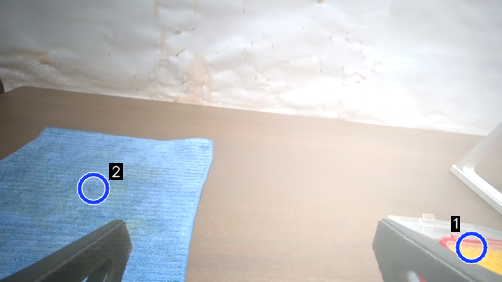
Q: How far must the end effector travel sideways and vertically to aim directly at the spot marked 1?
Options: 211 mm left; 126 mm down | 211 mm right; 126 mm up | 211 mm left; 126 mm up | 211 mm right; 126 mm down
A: 211 mm right; 126 mm down
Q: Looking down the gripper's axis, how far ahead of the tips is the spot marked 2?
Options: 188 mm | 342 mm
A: 188 mm
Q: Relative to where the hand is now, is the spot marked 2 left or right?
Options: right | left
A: left
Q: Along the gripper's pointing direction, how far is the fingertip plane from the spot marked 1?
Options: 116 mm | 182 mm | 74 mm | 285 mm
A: 116 mm
